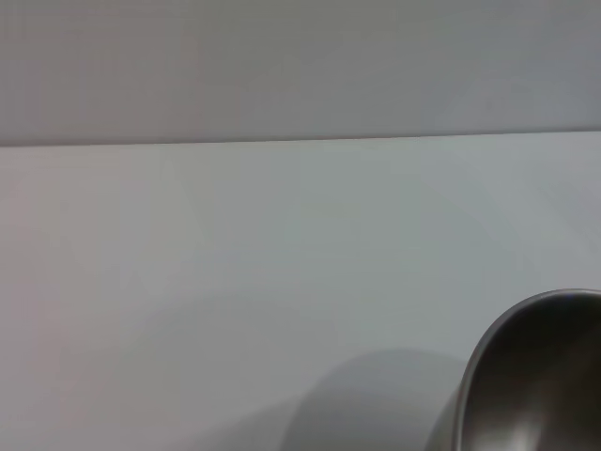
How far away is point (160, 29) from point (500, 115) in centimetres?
30.7

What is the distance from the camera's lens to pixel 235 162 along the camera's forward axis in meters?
0.429

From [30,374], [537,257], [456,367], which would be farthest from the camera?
[537,257]

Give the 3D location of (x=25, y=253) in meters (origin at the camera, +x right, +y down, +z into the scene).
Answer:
(-0.147, 0.014, 0.317)

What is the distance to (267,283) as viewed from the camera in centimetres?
35.1

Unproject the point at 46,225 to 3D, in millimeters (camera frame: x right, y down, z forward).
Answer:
(-144, -1, 335)

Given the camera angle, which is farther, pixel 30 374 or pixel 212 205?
pixel 212 205

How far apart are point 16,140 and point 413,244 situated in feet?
0.892

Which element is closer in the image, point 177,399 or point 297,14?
point 177,399

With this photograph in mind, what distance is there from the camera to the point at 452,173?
0.472 meters

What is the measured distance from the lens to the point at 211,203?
0.389m

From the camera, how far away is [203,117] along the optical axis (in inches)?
16.21

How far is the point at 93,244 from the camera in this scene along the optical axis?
1.101ft

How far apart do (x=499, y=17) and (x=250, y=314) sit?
0.915ft

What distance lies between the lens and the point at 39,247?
323 millimetres

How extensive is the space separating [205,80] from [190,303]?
15.4 cm

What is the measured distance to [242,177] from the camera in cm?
41.9

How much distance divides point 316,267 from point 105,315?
133mm

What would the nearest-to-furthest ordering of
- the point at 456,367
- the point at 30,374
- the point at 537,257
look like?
the point at 30,374 → the point at 456,367 → the point at 537,257

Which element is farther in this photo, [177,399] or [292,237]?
[292,237]

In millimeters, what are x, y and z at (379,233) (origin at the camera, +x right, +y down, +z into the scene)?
(60, 4, 402)

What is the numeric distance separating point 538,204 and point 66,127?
1.185ft

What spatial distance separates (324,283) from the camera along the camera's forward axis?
1.183ft
